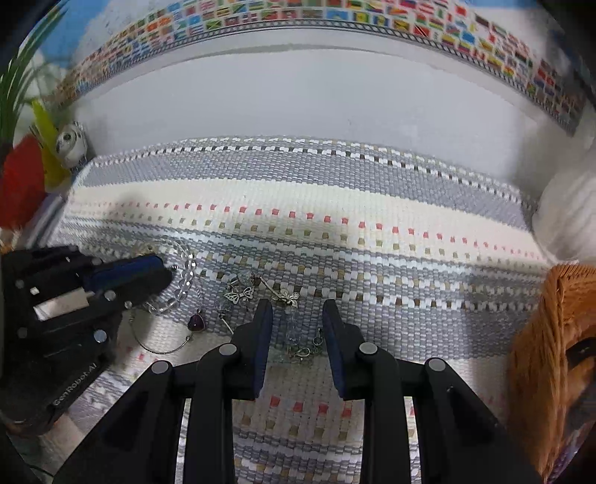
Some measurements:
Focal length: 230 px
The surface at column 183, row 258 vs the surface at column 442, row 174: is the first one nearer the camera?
Yes
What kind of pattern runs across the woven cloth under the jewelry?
Horizontal stripes with small dashes
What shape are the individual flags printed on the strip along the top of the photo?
Small rectangles
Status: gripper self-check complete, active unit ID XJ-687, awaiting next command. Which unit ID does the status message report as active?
The active unit ID is XJ-687.
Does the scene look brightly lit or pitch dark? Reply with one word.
Bright
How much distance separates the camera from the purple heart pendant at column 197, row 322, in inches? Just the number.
4.9
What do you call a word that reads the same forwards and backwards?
A palindrome
